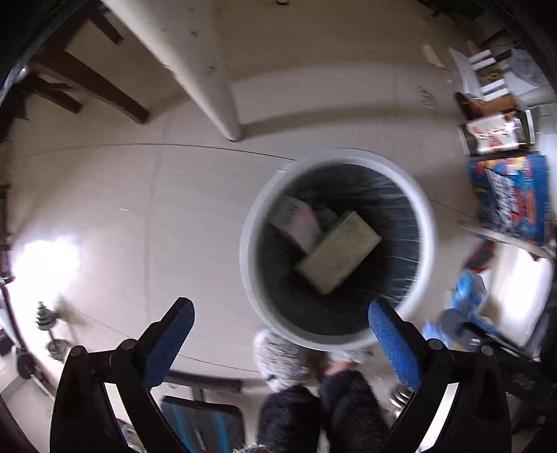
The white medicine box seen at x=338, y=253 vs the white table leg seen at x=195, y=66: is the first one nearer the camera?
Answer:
no
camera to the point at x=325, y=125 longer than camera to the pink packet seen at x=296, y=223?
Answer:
yes
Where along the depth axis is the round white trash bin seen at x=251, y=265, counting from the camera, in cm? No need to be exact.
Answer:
approx. 23 centimetres
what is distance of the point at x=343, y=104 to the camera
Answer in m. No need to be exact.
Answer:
approx. 0.45 metres
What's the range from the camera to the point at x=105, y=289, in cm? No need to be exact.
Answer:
approx. 48 centimetres
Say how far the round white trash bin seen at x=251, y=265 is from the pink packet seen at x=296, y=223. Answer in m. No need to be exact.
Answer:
approx. 0.09 metres
